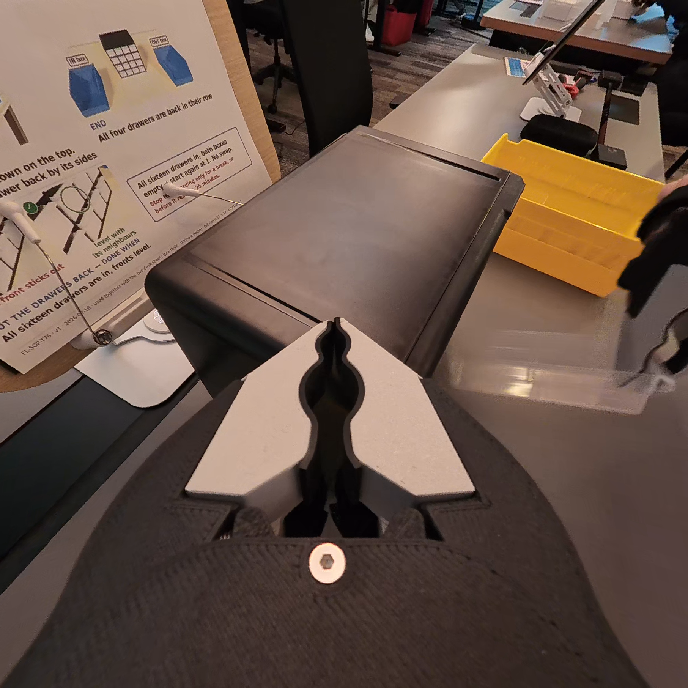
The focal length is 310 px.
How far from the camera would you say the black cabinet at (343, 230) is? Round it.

8 inches

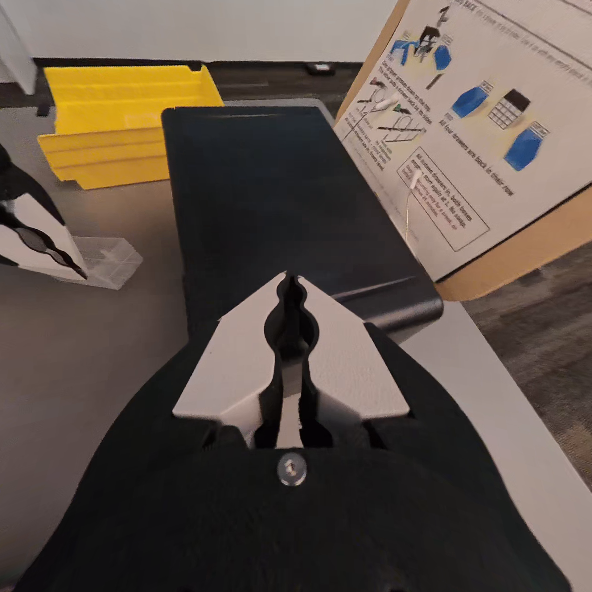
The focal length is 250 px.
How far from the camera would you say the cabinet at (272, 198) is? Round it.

8 inches

